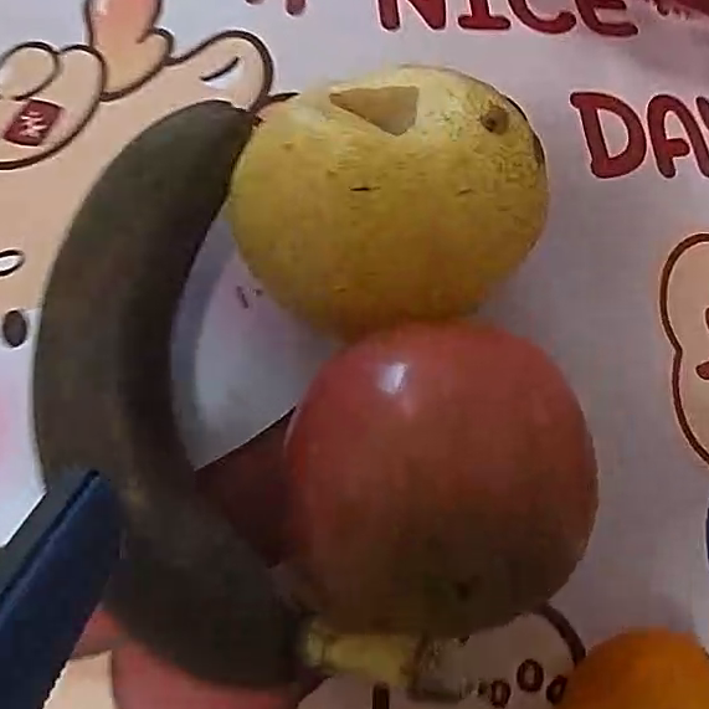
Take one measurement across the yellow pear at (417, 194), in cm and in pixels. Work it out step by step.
True size ≈ 6.9 cm
Endpoints: (235, 239), (544, 163)
Size in pixels = sqrt((544 - 235)^2 + (239 - 163)^2) = 318 px
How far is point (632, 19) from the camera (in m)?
0.258
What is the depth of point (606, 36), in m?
0.252
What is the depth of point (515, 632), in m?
0.174
